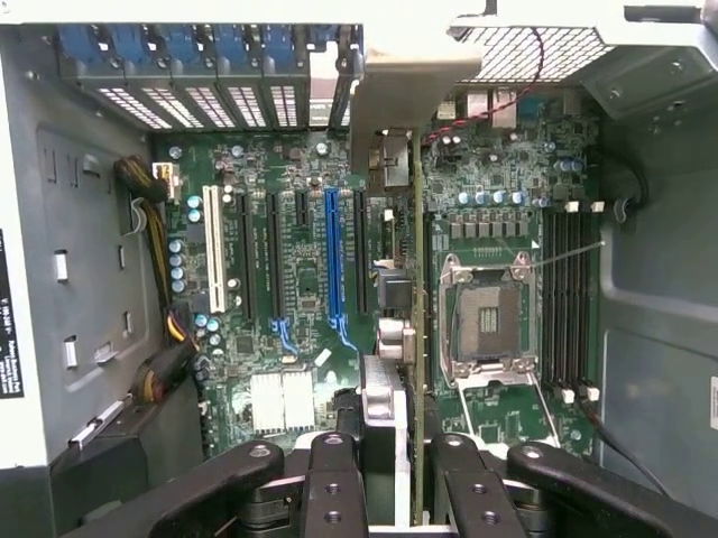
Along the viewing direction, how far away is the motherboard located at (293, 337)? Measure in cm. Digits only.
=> 32.1
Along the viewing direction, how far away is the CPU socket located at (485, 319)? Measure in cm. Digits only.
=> 33.5
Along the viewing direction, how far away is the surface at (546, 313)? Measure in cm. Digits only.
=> 33.6
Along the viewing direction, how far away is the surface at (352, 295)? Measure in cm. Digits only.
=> 32.2
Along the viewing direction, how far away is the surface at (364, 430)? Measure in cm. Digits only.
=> 11.6
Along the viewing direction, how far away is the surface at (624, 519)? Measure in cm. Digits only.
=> 8.0
